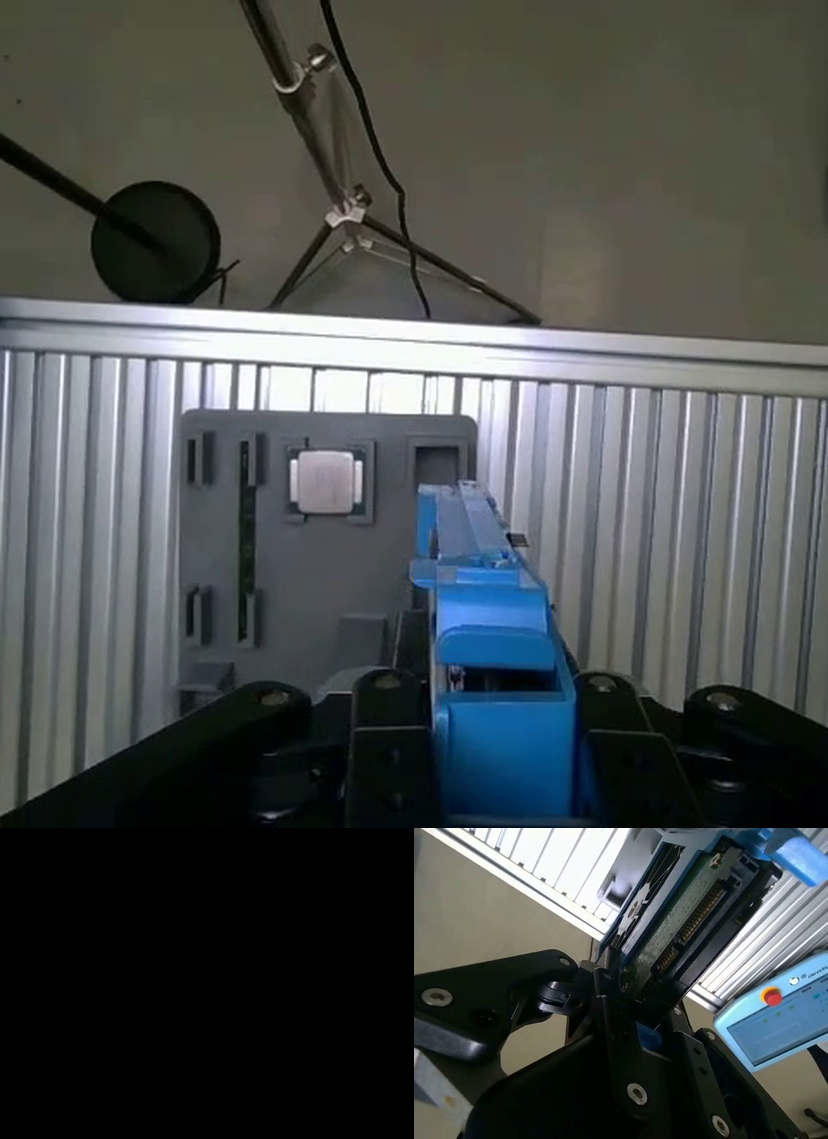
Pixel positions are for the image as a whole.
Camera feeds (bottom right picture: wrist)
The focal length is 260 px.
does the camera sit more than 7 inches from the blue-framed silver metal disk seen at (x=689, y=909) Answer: no
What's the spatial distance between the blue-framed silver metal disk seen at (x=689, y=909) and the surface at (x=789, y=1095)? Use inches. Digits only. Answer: 98.3
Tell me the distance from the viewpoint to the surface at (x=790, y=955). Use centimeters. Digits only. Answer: 49.7
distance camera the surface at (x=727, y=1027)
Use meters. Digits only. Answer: 0.541
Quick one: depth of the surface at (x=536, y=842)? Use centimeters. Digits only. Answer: 39.8
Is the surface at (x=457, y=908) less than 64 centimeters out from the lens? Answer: no
